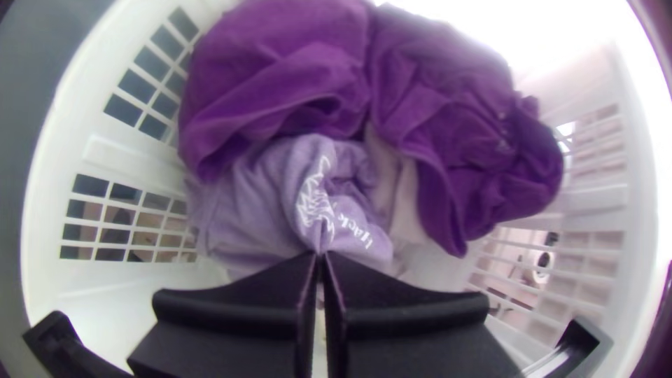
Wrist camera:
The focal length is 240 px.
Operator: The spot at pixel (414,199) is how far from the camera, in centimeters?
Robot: 18.1 centimeters
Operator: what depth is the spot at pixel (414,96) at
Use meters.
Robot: 0.167 meters
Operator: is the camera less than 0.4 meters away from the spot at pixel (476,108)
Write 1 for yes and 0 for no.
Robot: 1
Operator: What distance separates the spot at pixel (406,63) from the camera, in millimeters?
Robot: 167 millimeters
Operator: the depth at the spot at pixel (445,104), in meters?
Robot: 0.171 meters
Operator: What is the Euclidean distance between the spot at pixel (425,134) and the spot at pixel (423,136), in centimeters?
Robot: 0.4 centimeters
